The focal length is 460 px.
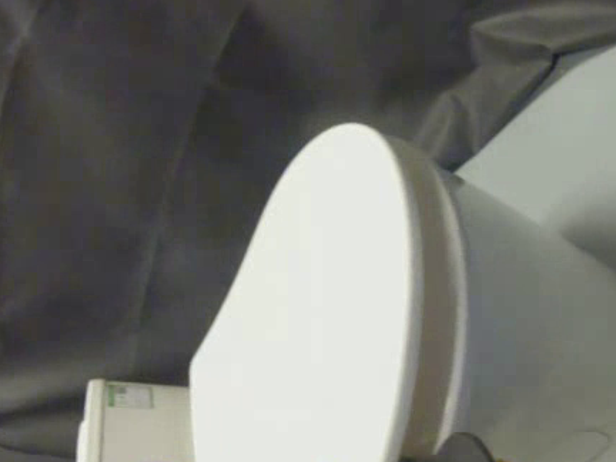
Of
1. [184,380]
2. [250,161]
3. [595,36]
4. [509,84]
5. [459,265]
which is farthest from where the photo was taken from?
[184,380]

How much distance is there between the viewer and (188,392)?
0.602m

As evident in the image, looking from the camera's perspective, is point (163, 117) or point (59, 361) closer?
point (163, 117)

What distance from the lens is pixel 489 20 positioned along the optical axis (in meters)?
0.749

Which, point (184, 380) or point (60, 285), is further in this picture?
point (184, 380)

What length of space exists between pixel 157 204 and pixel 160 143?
0.523 feet

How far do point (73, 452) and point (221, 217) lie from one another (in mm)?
1101

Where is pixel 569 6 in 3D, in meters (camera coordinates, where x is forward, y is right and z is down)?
(0.626, 0.421, -0.486)

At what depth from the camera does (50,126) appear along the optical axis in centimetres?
80.7

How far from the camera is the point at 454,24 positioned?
78.7cm

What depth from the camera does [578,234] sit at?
0.605 m

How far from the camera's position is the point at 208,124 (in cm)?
91.1

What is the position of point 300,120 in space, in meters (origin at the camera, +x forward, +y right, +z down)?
(0.950, -0.025, -0.268)

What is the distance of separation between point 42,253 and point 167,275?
0.333 meters

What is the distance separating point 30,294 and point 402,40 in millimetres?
1075

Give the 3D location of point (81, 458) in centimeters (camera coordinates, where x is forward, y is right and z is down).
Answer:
(44.9, -30.2, 29.6)

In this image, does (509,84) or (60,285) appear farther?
(60,285)

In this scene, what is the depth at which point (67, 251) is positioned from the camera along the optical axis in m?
0.975

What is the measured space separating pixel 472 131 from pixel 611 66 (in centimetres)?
34.9

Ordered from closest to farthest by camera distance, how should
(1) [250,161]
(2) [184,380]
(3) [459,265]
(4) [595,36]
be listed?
(3) [459,265]
(4) [595,36]
(1) [250,161]
(2) [184,380]

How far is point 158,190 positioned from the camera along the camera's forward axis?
0.965 metres

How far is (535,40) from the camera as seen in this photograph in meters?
0.712

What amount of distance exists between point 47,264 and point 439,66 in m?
1.008
